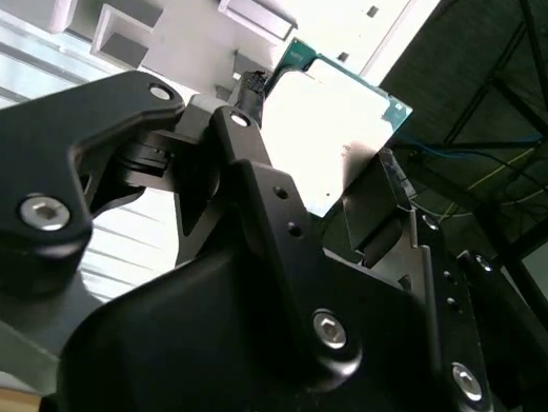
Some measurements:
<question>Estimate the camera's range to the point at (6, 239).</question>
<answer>The depth is 58 mm.</answer>
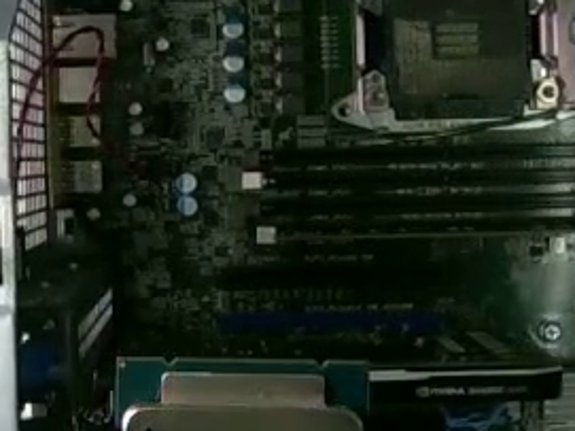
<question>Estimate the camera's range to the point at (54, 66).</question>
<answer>The depth is 310 mm.</answer>
